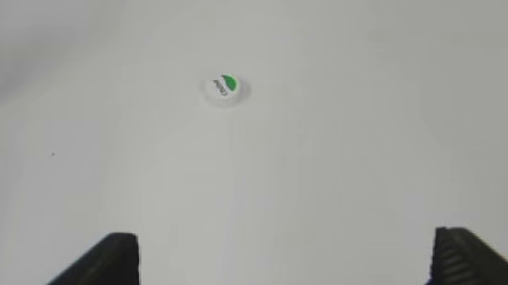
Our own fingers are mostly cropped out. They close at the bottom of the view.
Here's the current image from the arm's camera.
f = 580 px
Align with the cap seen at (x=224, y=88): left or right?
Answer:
left
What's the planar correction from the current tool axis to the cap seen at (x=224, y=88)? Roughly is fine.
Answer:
left 5 cm and down 8 cm
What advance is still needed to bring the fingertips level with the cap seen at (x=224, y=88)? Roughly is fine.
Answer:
approximately 38 cm
